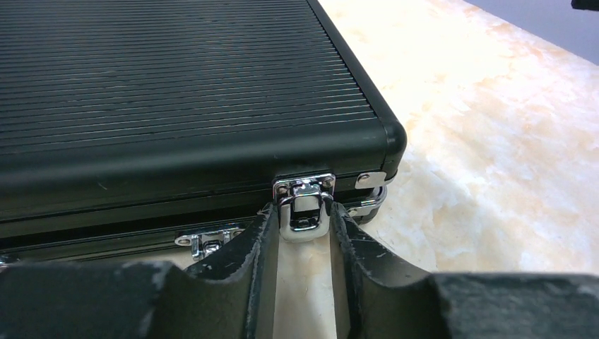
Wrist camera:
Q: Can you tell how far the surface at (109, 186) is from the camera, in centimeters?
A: 11.9 centimeters
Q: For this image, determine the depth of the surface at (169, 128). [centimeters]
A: 13.3 centimeters
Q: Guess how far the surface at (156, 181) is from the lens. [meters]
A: 0.122 meters
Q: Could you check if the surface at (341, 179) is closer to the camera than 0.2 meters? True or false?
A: True
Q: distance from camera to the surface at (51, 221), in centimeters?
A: 12.4 centimeters
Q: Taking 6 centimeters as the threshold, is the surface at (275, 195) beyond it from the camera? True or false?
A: True
